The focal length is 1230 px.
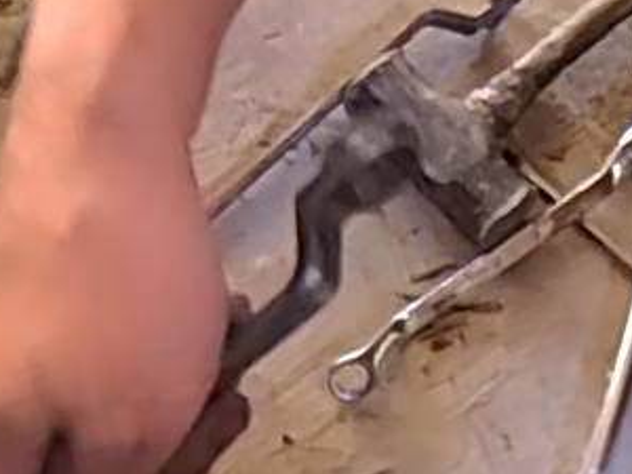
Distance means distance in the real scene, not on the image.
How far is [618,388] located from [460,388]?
0.257 feet

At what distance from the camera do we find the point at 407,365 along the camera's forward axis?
61.7 cm

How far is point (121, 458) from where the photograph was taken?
0.909 feet

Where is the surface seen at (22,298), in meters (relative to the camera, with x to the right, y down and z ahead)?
(-0.064, 0.013, 0.276)

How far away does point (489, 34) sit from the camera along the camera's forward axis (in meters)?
0.674

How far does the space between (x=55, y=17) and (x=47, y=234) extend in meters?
0.050

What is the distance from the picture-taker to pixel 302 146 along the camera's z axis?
65.8 cm

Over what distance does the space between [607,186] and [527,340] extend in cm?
9.0

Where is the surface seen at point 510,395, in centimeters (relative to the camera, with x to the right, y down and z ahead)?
(9.8, 8.0, 61.1)

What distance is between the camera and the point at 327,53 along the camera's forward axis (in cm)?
67.5

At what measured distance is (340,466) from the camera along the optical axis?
1.983 feet

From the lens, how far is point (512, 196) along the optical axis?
60.4cm

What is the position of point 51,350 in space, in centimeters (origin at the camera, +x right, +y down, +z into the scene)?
(-5.6, 2.5, 27.2)

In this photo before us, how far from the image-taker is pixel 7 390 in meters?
0.272

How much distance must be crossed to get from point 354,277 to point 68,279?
374 millimetres

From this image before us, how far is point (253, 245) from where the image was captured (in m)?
0.651
